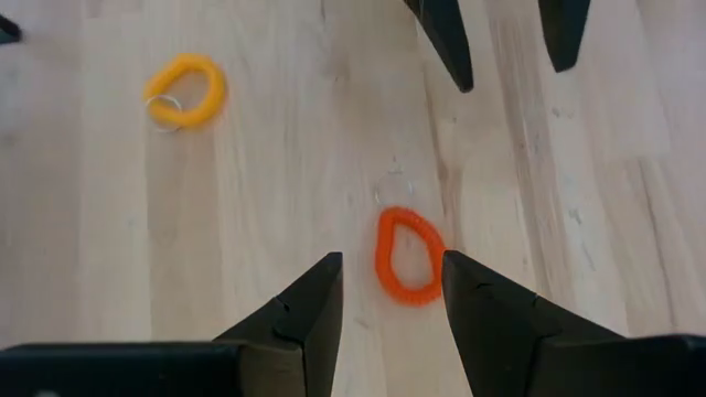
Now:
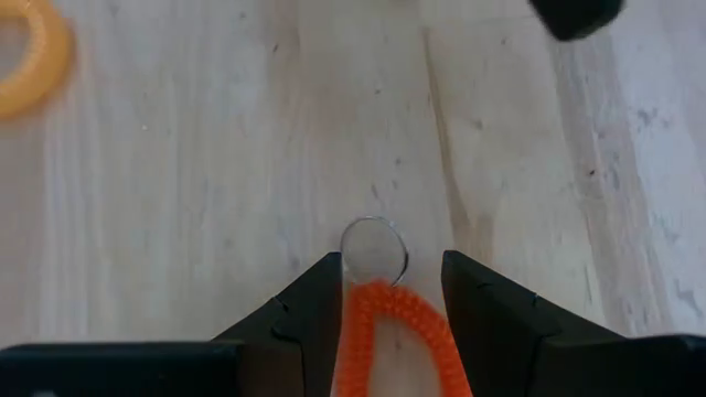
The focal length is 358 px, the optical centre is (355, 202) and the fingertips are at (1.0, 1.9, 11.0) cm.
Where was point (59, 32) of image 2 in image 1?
[219, 77]
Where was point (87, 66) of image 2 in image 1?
[233, 97]
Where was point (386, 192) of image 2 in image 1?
[401, 159]
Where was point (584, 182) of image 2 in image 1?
[517, 151]
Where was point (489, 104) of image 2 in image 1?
[461, 105]
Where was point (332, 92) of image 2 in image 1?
[369, 103]
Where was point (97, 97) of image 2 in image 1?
[240, 114]
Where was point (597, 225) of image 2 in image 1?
[524, 176]
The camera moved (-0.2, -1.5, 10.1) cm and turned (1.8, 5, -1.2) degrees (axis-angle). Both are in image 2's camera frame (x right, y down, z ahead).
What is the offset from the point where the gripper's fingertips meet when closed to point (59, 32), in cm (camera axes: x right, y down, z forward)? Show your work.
Match in image 1: (219, 77)
Lens distortion: small
With the camera's turn undone = (219, 77) rotated by (-1.8, -5, 1.2) degrees = (186, 82)
Parallax in x = 186 - 59 = 127 px
Pixels from centre = 186 - 355 = -169 px
Depth = (focal length × move right - pixels from centre × move ahead) / parallax = (358 × (-0.2) - (-169) × 10.1) / 127 = (-71.6 - (-1706.9)) / 127 = 1635.3 / 127 = 12.9 cm
Right of the camera ≈ -10.8 cm
Down from the camera ≈ -6.2 cm
From the fingertips = (right, down, depth) - fingertips = (-10.8, -6.2, 12.9) - (1.0, 1.9, 11.0) = (-11.8, -8.1, 1.9) cm
Would the fingertips close on that exact spot? no
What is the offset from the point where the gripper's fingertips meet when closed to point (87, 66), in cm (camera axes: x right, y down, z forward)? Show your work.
Match in image 1: (233, 97)
Lens distortion: small
With the camera's turn undone = (233, 97) rotated by (-1.8, -5, 1.2) degrees = (200, 103)
Parallax in x = 200 - 87 = 113 px
Pixels from centre = 200 - 355 = -155 px
Depth = (focal length × move right - pixels from centre × move ahead) / parallax = (358 × (-0.2) - (-155) × 10.1) / 113 = (-71.6 - (-1565.5)) / 113 = 1493.9 / 113 = 13.2 cm
Right of the camera ≈ -10.0 cm
Down from the camera ≈ -5.1 cm
From the fingertips = (right, down, depth) - fingertips = (-10.0, -5.1, 13.2) - (1.0, 1.9, 11.0) = (-11.0, -7.0, 2.2) cm
Would the fingertips close on that exact spot? no
